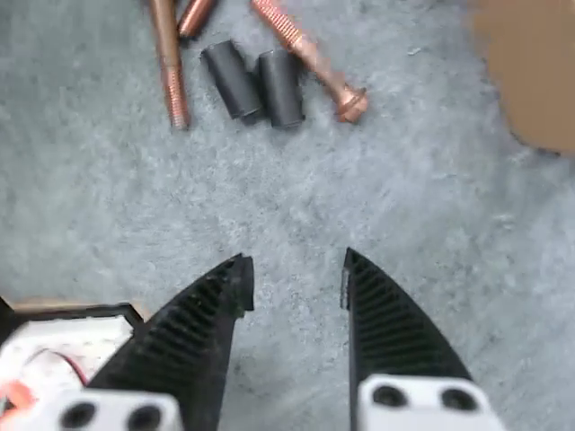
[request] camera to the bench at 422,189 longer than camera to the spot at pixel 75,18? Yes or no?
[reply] Yes
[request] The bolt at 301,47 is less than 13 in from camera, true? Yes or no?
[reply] Yes
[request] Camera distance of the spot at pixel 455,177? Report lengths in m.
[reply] 0.224 m
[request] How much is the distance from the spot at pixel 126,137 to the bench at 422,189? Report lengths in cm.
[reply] 15.7 cm
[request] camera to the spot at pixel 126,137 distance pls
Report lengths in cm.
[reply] 19.9 cm
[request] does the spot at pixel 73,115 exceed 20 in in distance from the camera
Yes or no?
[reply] No
